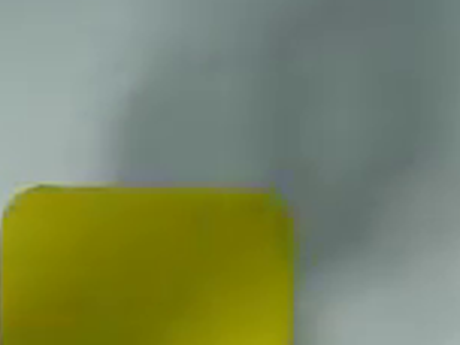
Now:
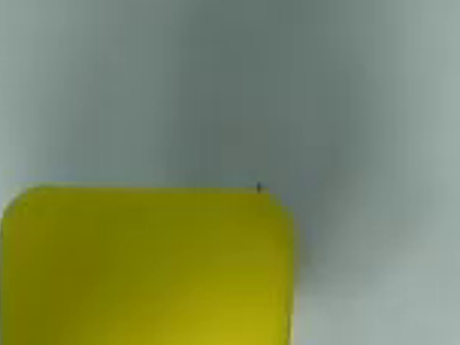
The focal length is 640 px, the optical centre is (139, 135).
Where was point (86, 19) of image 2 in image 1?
out of view
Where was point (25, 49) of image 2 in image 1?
out of view
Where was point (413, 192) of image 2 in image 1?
out of view
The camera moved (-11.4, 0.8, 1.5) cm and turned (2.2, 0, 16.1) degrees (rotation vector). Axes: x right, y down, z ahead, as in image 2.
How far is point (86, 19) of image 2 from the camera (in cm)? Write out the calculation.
Same point in image 1: out of view, so can't triangulate
Estimated depth: about 17.4 cm
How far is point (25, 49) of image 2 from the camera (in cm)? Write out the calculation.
Same point in image 1: out of view, so can't triangulate
Estimated depth: about 17.4 cm
